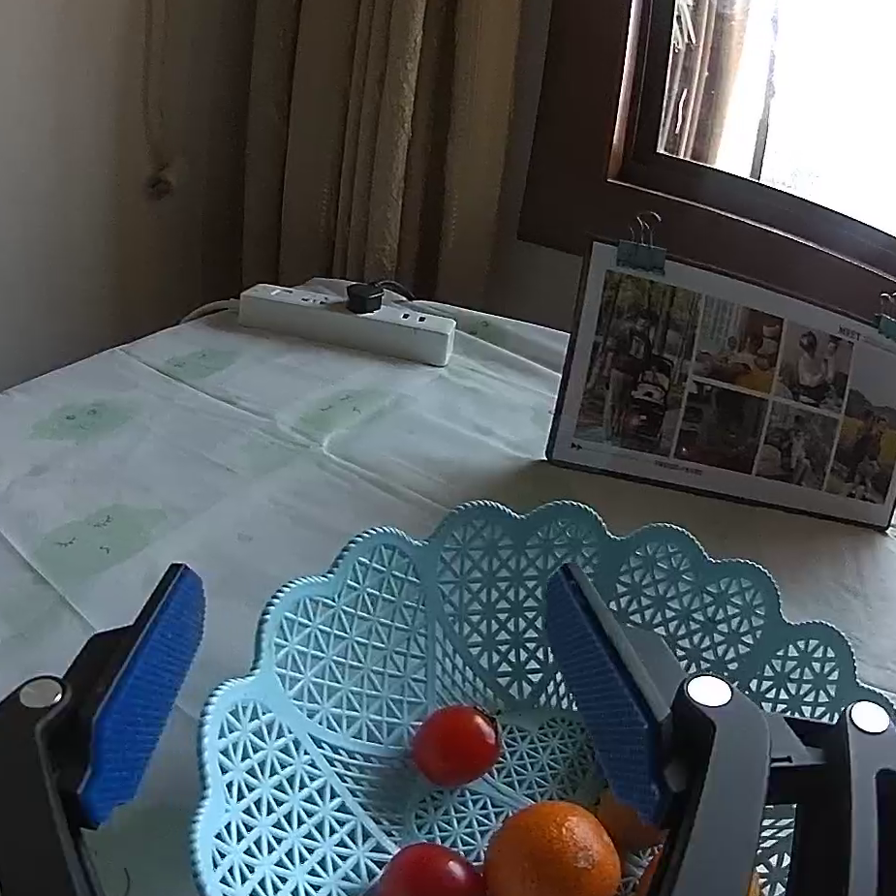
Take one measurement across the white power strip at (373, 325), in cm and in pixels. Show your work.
Real size ≈ 18.8 cm
Edges: (239, 298), (452, 341)
Apparent size = √((452 - 239)² + (341 - 298)²) = 217 px
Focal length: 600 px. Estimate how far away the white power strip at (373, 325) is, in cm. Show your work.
Depth = focal length · real size / apparent size = 600 · 18.8 / 217 = 52.0 cm
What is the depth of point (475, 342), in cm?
53.5
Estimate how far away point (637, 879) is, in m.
0.12
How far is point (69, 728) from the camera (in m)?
0.07
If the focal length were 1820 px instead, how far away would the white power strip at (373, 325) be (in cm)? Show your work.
Depth = focal length · real size / apparent size = 1820 · 18.8 / 217 = 157.7 cm
